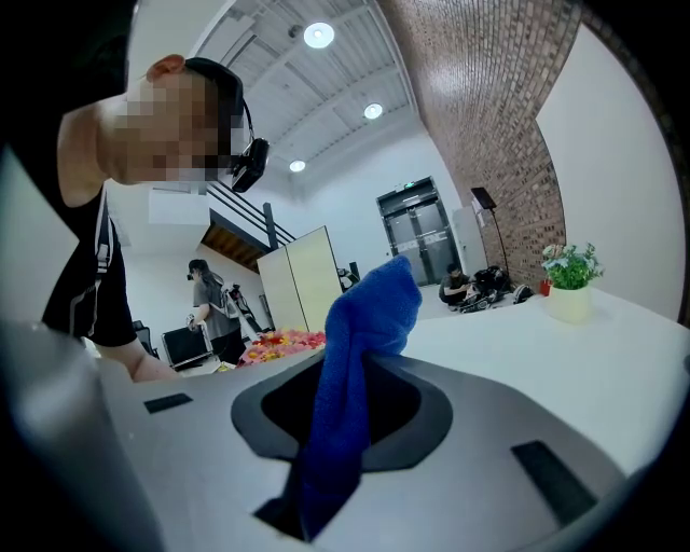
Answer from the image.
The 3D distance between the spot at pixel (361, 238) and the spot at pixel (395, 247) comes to 1.2 m.
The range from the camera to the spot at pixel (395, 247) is 5.1 m.
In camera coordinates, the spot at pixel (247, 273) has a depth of 4.2 m.
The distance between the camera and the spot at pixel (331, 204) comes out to 5.9 m.
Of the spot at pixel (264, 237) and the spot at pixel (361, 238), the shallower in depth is the spot at pixel (264, 237).
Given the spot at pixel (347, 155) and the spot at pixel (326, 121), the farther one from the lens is the spot at pixel (347, 155).
